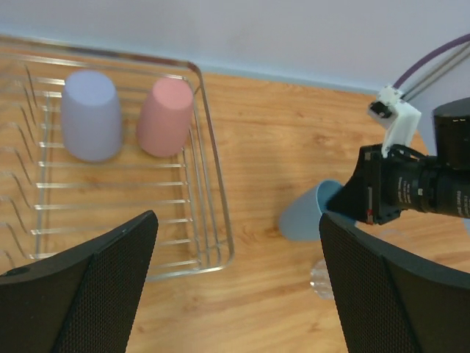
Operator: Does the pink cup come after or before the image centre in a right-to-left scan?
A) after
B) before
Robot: A)
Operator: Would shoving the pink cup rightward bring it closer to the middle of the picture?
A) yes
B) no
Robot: A)
